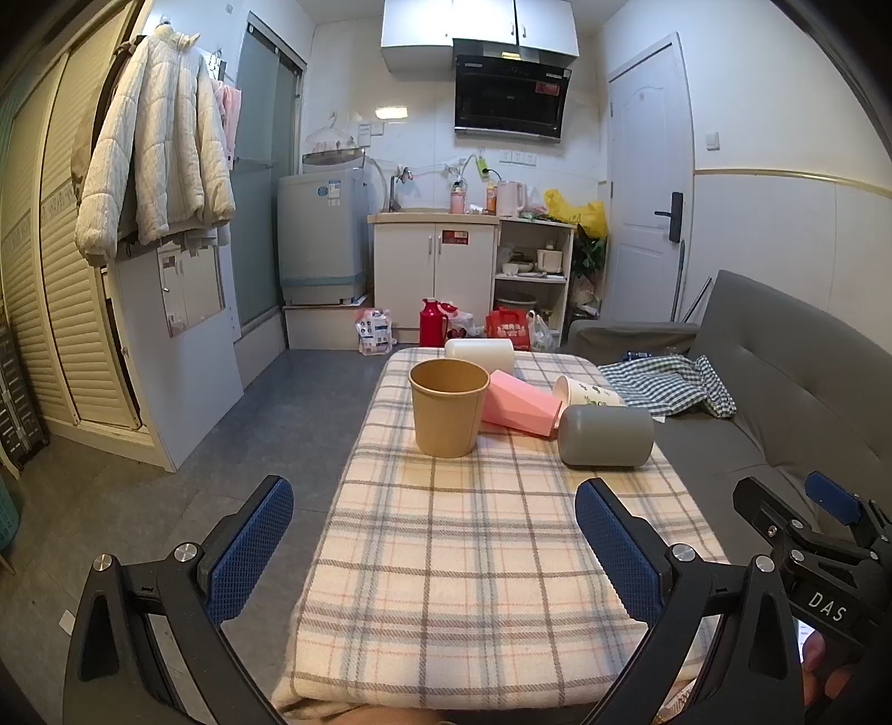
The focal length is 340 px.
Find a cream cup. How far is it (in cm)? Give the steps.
Pixel: (480, 353)
Edges: (444, 354), (514, 357)
Span in the image = √((514 - 444)² + (357 - 354)²) = 70 px
Real span ≈ 10.5 cm
Distance from the camera = focal length · real span / span in the image = 340 · 10.5 / 70 = 51.0 cm
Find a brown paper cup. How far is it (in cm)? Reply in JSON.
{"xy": [447, 406], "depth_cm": 34.3}
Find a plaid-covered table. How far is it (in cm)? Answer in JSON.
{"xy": [474, 536], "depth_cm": 28.0}
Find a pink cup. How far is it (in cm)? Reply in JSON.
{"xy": [520, 403], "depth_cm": 40.2}
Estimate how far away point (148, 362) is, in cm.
83.3
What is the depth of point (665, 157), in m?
1.16
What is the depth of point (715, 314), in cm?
91.0
